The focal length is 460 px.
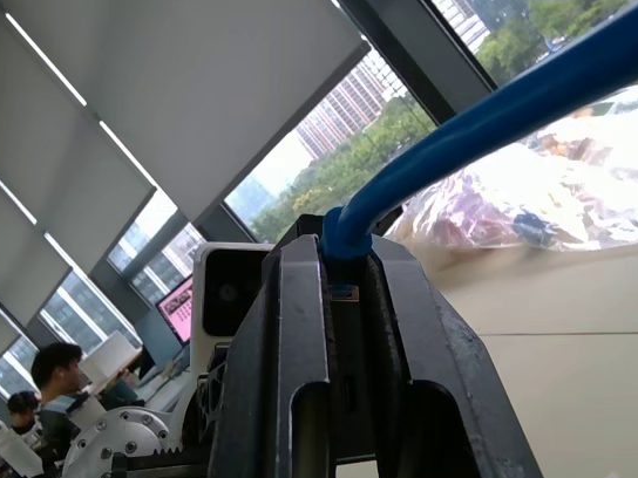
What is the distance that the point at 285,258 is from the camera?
3.16 inches

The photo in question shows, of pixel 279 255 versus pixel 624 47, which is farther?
pixel 279 255

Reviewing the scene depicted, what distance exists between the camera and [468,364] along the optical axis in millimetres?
63

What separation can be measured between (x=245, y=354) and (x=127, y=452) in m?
0.202

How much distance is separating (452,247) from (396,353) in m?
0.531

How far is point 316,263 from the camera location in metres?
0.079

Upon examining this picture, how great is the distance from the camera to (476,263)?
51.9 cm

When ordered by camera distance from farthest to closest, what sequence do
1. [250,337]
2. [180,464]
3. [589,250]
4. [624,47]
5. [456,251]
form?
[456,251]
[589,250]
[180,464]
[250,337]
[624,47]

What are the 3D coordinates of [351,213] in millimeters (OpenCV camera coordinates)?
(5, -4, 75)

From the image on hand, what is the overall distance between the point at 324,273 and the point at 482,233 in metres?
0.480

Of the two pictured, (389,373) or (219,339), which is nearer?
(389,373)

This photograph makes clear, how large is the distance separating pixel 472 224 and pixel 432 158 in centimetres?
50.1

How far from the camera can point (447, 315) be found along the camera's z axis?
0.230 ft

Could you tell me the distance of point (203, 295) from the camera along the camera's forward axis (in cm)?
20.2

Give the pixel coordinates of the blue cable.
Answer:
(490,106)

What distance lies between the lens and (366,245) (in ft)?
0.264

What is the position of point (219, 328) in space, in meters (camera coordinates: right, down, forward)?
(-0.043, 0.039, 0.199)

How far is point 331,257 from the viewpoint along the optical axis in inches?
3.26
